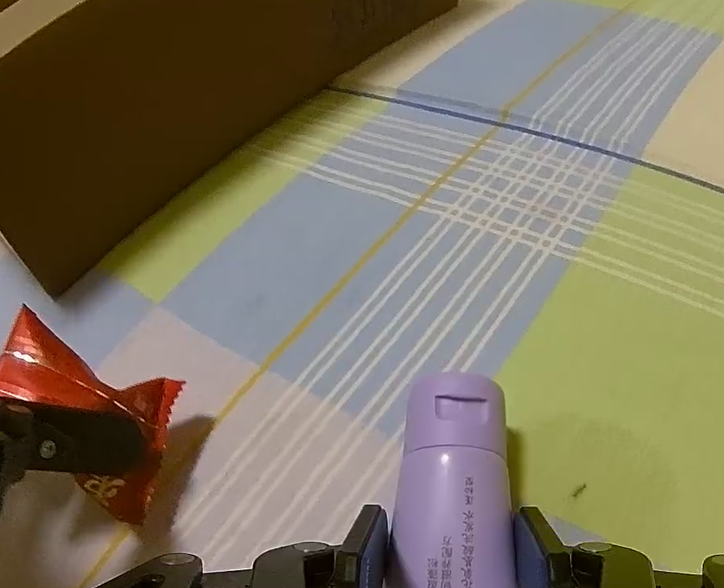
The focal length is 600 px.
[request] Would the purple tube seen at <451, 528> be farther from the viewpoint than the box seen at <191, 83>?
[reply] no
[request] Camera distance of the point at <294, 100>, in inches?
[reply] 13.6 inches
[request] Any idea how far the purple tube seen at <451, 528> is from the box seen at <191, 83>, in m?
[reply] 0.254 meters
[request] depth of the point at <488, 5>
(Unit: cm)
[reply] 40.2 centimeters
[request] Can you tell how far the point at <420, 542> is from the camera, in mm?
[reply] 121 millimeters
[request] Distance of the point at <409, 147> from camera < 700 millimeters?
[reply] yes
